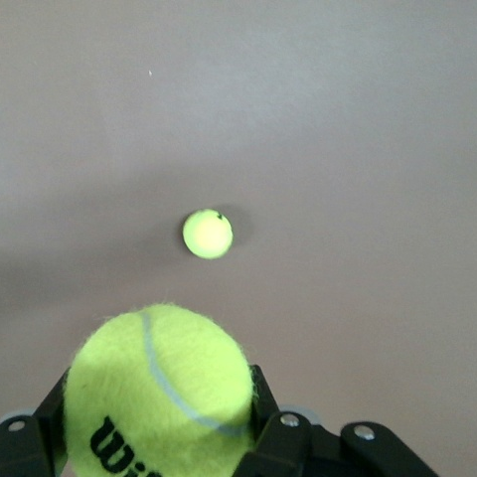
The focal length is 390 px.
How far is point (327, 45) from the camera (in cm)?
50.5
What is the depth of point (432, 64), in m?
0.510
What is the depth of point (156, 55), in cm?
51.0
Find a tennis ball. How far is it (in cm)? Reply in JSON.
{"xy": [159, 388], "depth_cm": 10.7}
